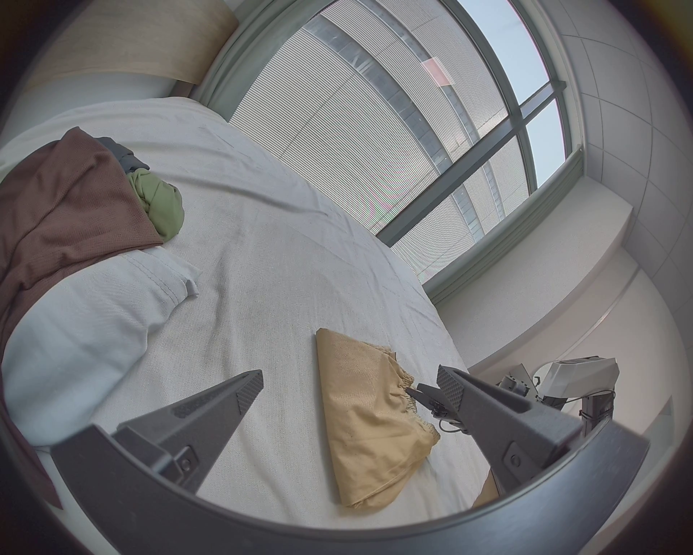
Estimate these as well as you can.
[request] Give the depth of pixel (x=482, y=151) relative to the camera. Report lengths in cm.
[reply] 105.3 centimetres.
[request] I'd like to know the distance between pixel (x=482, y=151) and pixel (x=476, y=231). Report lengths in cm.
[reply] 75.7 centimetres.
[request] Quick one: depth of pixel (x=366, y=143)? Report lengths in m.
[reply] 1.005 metres.
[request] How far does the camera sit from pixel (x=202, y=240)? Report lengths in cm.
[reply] 24.5 centimetres.
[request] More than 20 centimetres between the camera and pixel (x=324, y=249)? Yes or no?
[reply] Yes.
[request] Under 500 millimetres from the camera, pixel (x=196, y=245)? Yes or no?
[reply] Yes.
